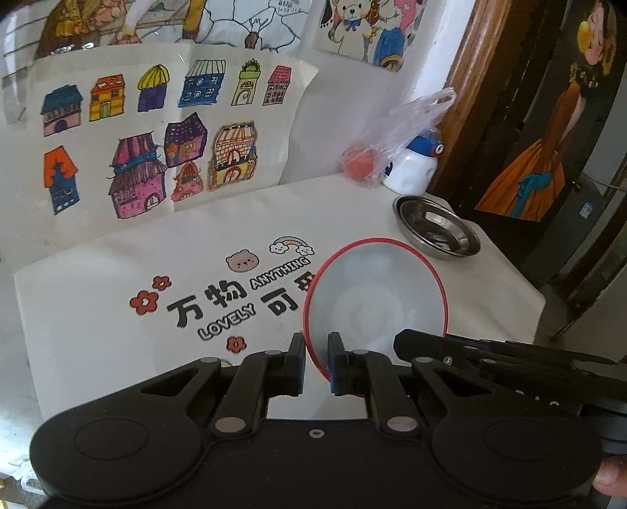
Operator: Quick check: how far is the point at (450, 110) from the point at (449, 318) in cm?
Robot: 46.1 cm
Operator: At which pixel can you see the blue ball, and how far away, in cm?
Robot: I don't see the blue ball anywhere in the frame.
Operator: Point to a white tablecloth, then give the depth in cm.
Robot: (118, 352), 21.8 cm
Operator: how far between the point at (394, 169) and the point at (402, 396)
I need it in cm.
Robot: 55.7 cm
